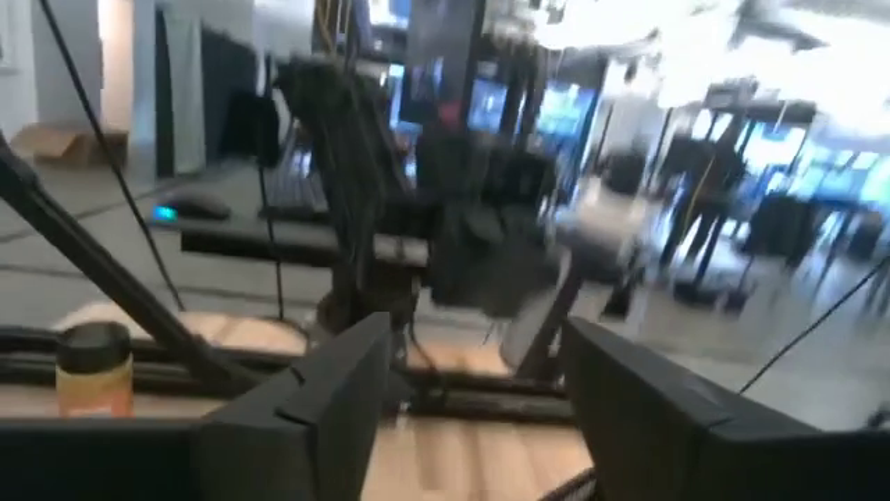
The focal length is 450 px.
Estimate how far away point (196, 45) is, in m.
4.249
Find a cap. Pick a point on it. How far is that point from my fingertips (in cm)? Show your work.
Where the fingertips would meet: at (485, 330), depth ~ 10.9 cm
Cap: at (93, 343), depth ~ 33.5 cm
Forward = object depth - fingertip depth = 33.5 - 10.9 = 22.6 cm
Right of the fingertips ~ -27.2 cm
Down from the fingertips ~ 4.9 cm
Straight-line distance = sqrt(forward**2 + right**2 + down**2) = sqrt(22.6**2 + (-27.2)**2 + 4.9**2) = 35.7 cm
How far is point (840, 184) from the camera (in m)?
3.675
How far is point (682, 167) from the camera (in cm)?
384.0
